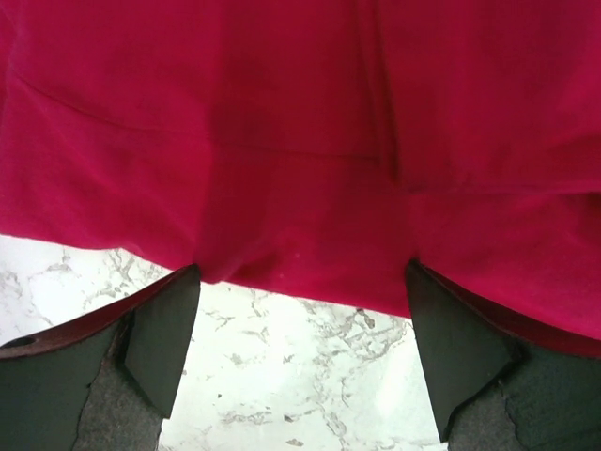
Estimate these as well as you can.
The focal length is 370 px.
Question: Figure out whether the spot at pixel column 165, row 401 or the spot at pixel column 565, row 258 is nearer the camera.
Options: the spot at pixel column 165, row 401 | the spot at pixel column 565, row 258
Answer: the spot at pixel column 165, row 401

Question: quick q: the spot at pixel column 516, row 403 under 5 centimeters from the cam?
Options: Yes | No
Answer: No

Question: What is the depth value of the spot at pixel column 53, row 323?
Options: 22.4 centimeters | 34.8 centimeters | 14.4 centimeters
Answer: 22.4 centimeters

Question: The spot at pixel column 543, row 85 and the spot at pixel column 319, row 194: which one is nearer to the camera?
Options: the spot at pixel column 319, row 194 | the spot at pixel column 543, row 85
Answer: the spot at pixel column 543, row 85

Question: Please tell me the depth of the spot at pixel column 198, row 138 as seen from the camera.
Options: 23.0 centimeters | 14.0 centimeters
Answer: 14.0 centimeters

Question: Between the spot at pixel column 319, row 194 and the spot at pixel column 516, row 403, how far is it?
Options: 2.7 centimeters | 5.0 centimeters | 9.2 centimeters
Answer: 9.2 centimeters

